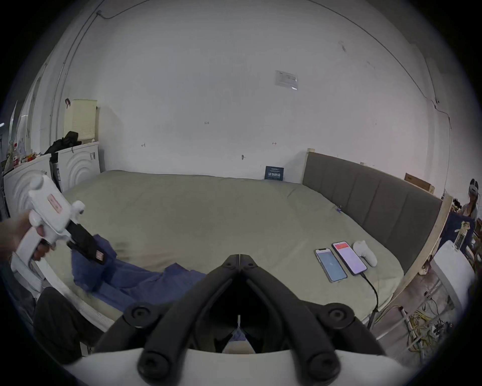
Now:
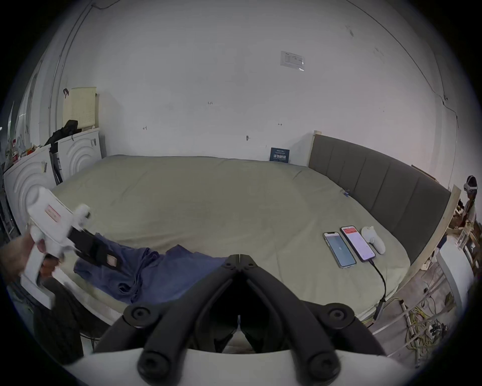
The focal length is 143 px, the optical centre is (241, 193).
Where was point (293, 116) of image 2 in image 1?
[287, 135]
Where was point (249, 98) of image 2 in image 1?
[244, 118]
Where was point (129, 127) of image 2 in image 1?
[128, 143]
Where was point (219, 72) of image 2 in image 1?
[216, 92]
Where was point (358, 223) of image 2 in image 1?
[350, 237]
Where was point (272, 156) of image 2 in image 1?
[267, 174]
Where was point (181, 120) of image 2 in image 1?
[178, 138]
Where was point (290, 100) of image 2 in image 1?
[284, 119]
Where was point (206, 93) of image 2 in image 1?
[203, 113]
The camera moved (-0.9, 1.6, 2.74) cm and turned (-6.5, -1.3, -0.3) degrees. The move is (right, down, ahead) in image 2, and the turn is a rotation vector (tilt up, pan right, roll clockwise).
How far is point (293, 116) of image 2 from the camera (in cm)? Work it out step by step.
Match in image 1: (287, 135)
Lens distortion: too large to triangulate
Depth ≈ 108.2 cm
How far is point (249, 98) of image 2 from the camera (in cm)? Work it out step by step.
Match in image 1: (244, 118)
Lens distortion: too large to triangulate
Depth ≈ 101.1 cm
